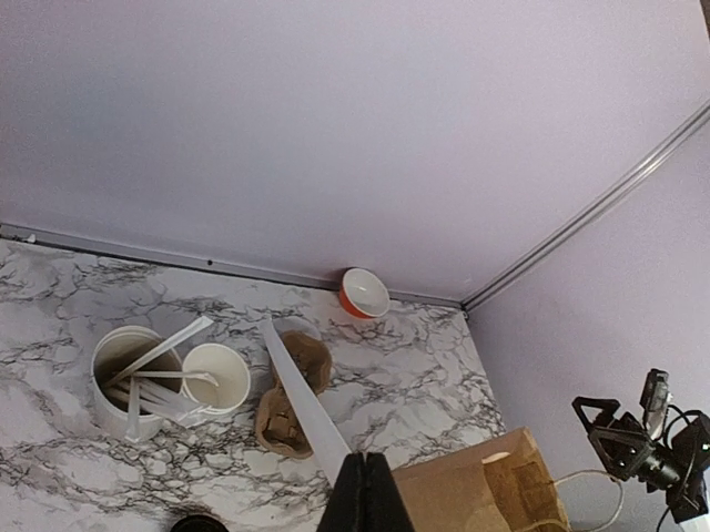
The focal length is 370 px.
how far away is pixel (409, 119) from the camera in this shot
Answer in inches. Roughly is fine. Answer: Approximately 21 inches
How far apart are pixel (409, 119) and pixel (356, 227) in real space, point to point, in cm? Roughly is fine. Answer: Approximately 24 centimeters
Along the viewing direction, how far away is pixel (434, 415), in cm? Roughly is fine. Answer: Approximately 76 centimeters
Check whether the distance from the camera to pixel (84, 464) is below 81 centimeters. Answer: Yep
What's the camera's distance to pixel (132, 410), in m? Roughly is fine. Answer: Approximately 0.31 meters
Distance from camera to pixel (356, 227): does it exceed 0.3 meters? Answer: Yep
